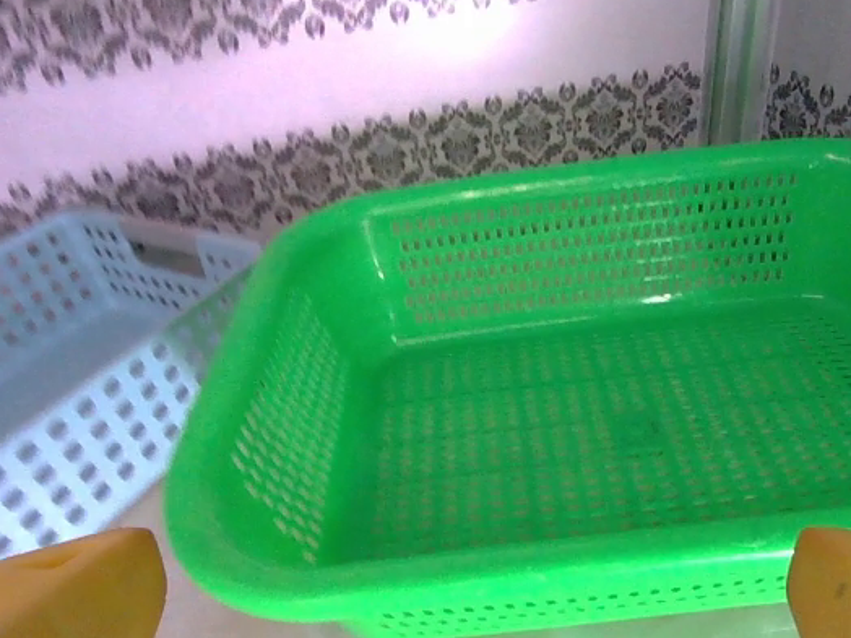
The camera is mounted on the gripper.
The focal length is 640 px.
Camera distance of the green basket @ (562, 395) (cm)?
35.9 centimeters
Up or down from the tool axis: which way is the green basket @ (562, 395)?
down
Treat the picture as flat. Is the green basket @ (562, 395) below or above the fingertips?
above
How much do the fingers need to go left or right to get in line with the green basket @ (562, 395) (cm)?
right by 5.0 centimeters
